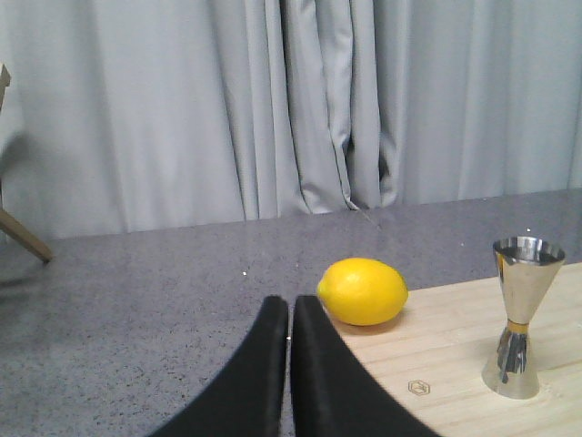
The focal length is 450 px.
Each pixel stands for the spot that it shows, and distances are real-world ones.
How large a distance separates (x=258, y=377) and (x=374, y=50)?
708 mm

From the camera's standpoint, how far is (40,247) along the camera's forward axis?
61.4cm

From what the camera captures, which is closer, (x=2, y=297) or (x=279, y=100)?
(x=2, y=297)

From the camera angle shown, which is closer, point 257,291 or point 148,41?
point 257,291

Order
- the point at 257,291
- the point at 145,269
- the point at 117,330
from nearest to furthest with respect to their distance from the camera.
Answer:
the point at 117,330 < the point at 257,291 < the point at 145,269

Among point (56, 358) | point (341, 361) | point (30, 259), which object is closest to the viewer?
point (341, 361)

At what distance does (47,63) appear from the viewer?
0.645 m

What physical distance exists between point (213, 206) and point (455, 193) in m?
0.451

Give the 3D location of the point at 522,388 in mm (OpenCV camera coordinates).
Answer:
(174, 142, 342)

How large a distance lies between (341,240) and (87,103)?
1.423 feet

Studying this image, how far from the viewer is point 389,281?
41.4cm

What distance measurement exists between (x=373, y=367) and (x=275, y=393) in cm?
32.9

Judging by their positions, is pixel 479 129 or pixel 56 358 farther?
pixel 479 129

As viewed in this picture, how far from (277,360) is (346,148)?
2.277ft

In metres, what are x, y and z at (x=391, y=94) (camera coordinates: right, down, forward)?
(0.169, -0.179, 0.762)

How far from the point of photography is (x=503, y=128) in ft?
2.726

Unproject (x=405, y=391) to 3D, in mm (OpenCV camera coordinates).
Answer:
(89, 150, 354)

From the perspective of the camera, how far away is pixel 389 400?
0.069 m

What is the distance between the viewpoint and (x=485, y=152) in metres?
0.828

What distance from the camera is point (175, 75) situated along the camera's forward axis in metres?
0.692

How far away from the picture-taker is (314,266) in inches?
23.72

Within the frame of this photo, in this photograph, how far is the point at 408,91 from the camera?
2.491ft

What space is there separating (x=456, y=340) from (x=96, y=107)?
0.589 metres
